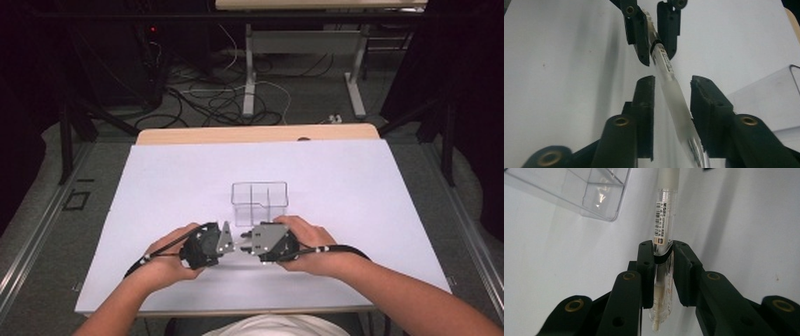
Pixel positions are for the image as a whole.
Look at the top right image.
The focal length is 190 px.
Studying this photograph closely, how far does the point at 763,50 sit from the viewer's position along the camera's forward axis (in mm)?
326

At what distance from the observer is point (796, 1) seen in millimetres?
1120

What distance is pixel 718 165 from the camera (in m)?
0.188

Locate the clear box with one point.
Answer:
[793, 103]

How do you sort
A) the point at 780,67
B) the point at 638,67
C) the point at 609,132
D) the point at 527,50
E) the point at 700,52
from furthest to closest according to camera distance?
the point at 780,67
the point at 700,52
the point at 638,67
the point at 527,50
the point at 609,132

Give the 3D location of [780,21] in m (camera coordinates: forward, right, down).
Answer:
(0.406, 0.283, -0.138)

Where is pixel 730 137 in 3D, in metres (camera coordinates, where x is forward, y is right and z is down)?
(0.070, 0.029, 0.020)

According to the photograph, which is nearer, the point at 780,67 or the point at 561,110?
the point at 561,110

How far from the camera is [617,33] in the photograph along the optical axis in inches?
8.24

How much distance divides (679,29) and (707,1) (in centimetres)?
21.3

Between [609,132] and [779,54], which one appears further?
[779,54]

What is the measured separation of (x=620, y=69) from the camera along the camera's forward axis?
0.192 meters

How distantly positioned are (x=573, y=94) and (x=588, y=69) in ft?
0.090

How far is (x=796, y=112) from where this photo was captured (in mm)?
123

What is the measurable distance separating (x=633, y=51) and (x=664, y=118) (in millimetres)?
79

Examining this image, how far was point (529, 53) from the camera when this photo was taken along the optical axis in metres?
0.162

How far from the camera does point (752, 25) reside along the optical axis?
13.61 inches

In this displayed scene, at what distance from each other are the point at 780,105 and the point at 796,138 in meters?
0.024
